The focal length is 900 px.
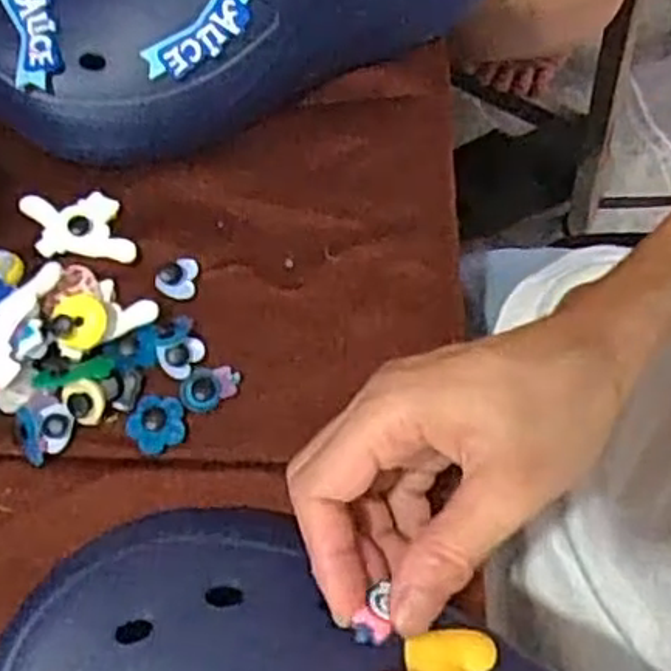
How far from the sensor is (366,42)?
453mm

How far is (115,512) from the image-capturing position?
0.388 m

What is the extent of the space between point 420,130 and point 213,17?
0.122m

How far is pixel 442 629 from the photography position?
0.304m

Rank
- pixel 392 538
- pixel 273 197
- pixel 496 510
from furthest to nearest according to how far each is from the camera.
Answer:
1. pixel 273 197
2. pixel 392 538
3. pixel 496 510

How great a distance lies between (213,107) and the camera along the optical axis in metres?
0.435

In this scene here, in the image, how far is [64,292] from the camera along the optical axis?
417 millimetres

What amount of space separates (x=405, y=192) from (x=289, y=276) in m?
0.072

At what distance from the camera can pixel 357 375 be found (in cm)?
40.5

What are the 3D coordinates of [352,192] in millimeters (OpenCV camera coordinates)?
(8, -71, 443)

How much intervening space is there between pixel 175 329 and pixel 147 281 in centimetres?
3.5

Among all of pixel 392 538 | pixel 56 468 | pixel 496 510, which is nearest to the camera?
pixel 496 510

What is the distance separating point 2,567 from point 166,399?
0.093m

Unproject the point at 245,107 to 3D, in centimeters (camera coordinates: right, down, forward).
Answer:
(-4.5, -11.4, 44.1)

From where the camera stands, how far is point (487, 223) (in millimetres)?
1208

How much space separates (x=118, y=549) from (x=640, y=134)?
42.91 inches

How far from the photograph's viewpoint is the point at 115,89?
41.5cm

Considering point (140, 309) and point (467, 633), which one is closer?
point (467, 633)

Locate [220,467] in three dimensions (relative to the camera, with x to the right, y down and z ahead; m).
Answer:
(-0.049, 0.055, 0.395)

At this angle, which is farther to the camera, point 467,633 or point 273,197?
point 273,197

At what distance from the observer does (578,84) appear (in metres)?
0.998

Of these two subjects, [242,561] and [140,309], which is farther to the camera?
[140,309]

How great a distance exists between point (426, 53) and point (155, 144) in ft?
0.505
